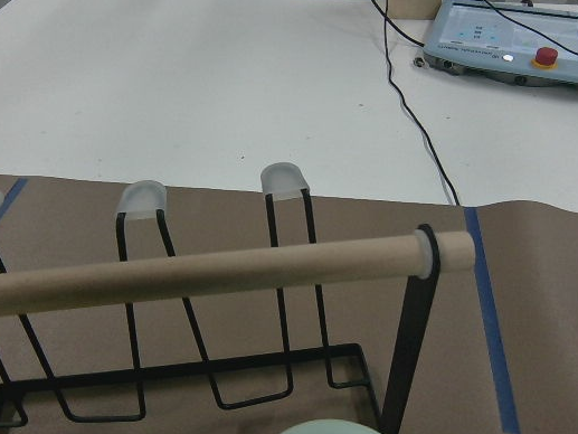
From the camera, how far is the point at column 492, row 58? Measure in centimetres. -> I'd estimate 77.8 centimetres.
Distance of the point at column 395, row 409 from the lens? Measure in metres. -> Its depth is about 0.255 metres.
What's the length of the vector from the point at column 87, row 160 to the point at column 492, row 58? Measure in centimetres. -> 59.8 centimetres or so.
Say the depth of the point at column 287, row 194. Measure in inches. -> 9.2 inches or so.
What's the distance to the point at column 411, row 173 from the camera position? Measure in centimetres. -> I'd say 64.3 centimetres.
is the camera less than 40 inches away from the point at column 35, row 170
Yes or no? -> Yes.
